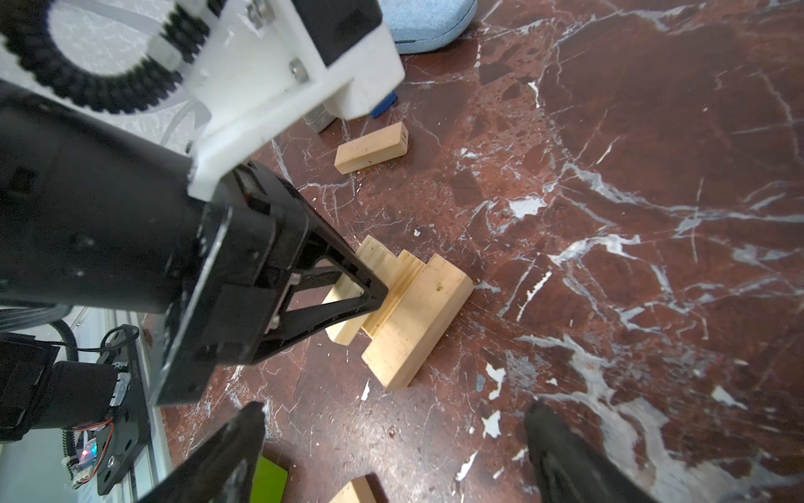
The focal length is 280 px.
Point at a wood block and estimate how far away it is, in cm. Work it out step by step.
Pixel: (383, 143)
Endpoints: (334, 164), (408, 135)
Size in the image = sqrt((408 - 334)^2 + (164 - 135)^2) = 79 px
True size: about 7.8 cm
Depth = focal length * true size / size in the image = 280 * 7.8 / 79 = 27.6 cm
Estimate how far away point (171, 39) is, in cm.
8.3
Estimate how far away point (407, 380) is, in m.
0.175
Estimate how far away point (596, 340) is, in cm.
14.3
